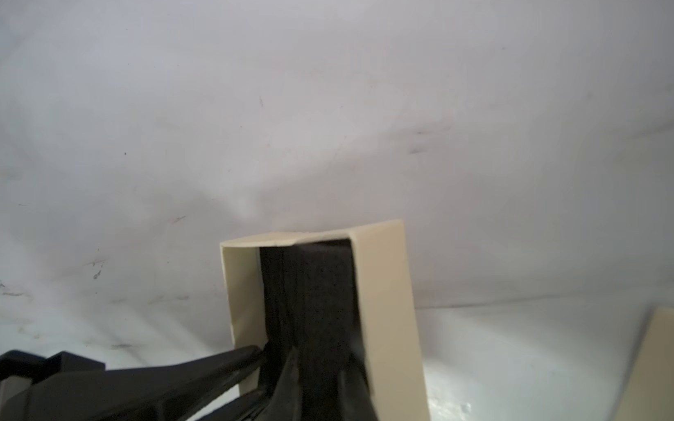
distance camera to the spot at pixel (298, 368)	8.1 centimetres
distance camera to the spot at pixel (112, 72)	20.6 centimetres
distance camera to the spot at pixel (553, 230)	11.4 centimetres
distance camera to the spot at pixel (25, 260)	27.0 centimetres
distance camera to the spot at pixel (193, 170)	17.9 centimetres
